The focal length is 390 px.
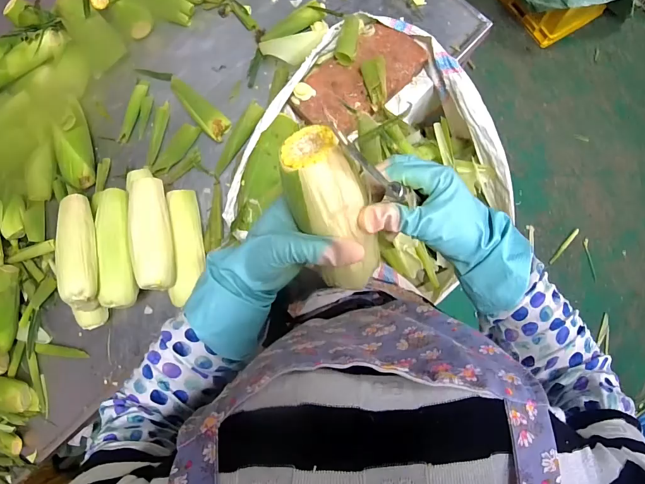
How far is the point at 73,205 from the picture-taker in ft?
1.677

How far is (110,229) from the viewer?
52.5 cm

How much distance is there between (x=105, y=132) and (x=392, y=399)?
709 mm

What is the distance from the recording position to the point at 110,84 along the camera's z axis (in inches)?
26.15

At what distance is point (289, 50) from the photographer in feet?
1.966

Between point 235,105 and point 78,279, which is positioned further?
point 235,105

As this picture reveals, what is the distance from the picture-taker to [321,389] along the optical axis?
20.6cm

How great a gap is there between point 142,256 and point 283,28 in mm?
466

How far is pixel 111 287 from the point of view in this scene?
20.33 inches

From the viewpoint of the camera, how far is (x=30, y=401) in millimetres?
627

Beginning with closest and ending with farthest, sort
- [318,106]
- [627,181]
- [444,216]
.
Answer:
[444,216]
[318,106]
[627,181]

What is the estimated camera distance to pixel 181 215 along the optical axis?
57.0 centimetres

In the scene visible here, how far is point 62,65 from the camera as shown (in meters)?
0.628

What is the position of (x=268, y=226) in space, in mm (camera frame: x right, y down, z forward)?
(-51, -15, 361)

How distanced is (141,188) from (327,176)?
0.359 m

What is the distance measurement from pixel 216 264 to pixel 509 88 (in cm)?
170.6

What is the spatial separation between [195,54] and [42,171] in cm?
39.1

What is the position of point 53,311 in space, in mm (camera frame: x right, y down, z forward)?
(-547, 156, 654)

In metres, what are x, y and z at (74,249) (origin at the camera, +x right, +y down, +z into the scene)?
(-0.350, 0.015, 0.472)

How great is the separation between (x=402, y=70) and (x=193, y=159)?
15.19 inches

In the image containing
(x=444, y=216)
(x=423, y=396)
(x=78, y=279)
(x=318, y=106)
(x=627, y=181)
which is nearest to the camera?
(x=423, y=396)

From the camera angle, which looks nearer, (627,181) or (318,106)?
(318,106)
